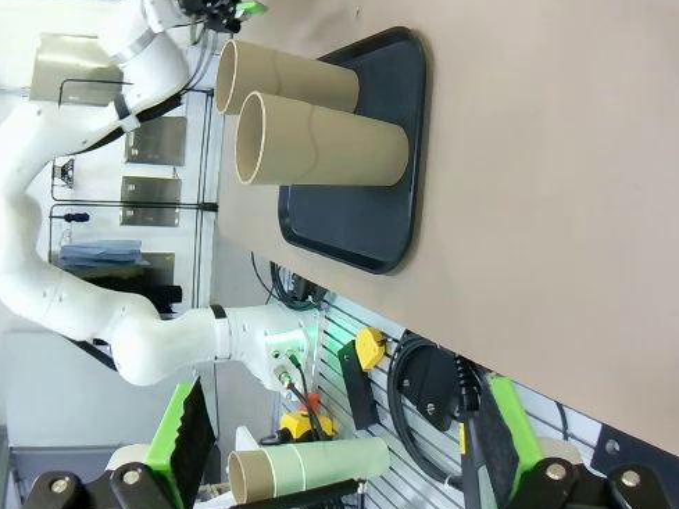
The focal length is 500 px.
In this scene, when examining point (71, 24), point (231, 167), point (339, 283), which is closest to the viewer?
point (339, 283)

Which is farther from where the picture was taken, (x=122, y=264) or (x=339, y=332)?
(x=122, y=264)

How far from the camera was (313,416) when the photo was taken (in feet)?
3.001

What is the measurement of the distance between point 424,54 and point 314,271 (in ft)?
1.085

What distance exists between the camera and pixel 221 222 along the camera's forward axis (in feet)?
3.632

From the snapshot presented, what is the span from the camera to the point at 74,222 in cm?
370.8

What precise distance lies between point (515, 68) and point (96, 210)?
4049mm

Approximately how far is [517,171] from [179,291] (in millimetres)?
4118

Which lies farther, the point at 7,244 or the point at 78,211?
the point at 78,211

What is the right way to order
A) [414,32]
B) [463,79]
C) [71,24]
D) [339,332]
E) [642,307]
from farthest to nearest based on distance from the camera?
[71,24], [339,332], [414,32], [463,79], [642,307]

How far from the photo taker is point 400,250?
19.32 inches

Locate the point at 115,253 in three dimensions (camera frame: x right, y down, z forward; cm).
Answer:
(-185.5, -1.1, 388.8)

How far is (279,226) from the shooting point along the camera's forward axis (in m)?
0.799

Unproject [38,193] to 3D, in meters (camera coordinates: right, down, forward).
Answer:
(-2.439, -0.494, 3.540)

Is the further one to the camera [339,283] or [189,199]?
[189,199]

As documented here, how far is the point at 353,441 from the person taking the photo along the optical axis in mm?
765

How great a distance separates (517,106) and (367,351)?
51.9 cm

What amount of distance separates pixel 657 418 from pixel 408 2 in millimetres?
459

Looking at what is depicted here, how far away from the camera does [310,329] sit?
99.2 cm

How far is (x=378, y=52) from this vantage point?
543mm

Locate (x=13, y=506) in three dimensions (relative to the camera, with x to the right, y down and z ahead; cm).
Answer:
(-283.4, 221.2, 331.5)

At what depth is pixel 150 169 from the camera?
3977mm

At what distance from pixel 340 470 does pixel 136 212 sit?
3718mm
